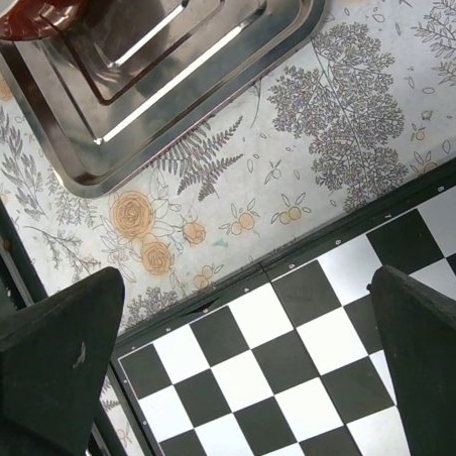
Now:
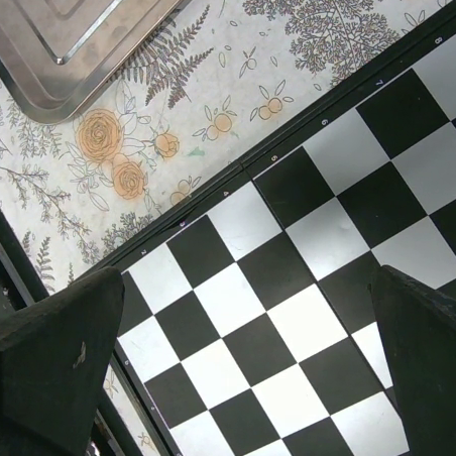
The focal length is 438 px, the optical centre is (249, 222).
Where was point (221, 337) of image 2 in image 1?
[232, 412]
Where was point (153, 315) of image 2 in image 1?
[172, 384]
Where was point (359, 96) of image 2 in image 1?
[370, 224]
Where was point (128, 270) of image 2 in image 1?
[153, 343]
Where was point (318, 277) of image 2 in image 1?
[321, 373]
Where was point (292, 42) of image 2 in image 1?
[314, 161]
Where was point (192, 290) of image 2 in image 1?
[209, 368]
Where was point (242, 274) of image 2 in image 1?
[255, 361]
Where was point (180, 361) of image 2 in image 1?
[193, 428]
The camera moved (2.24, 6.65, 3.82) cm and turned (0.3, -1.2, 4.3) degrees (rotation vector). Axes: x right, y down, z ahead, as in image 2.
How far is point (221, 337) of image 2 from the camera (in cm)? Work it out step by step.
In image 1: (232, 412)
Lens distortion: small
With the camera's turn undone = (232, 412) rotated by (-0.3, 1.2, -4.3) degrees = (256, 415)
Disparity in y = 415 - 337 = 78 px
Pixels from centre = 415 - 222 = 193 px
Depth = (focal length × move down - pixels from centre × move ahead) / disparity = (438 × 6.65 - 193 × 3.82) / 78 = (2912.7 - 737.26) / 78 = 2175.44 / 78 = 27.9 cm
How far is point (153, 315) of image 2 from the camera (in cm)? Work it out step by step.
In image 1: (172, 384)
Lens distortion: small
With the camera's turn undone = (172, 384) rotated by (-0.3, 1.2, -4.3) degrees = (194, 391)
Disparity in y = 391 - 315 = 76 px
Pixels from centre = 391 - 222 = 169 px
Depth = (focal length × move down - pixels from centre × move ahead) / disparity = (438 × 6.65 - 169 × 3.82) / 76 = (2912.7 - 645.58) / 76 = 2267.12 / 76 = 29.8 cm
